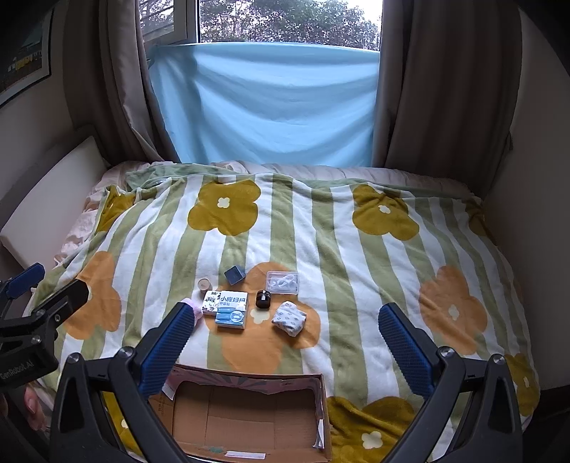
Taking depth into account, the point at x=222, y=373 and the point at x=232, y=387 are 58 mm apart.
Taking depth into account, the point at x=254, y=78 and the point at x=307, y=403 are 844 mm apart.
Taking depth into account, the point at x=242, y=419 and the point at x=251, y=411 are 18 mm apart.
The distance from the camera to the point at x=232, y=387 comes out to 263 mm.
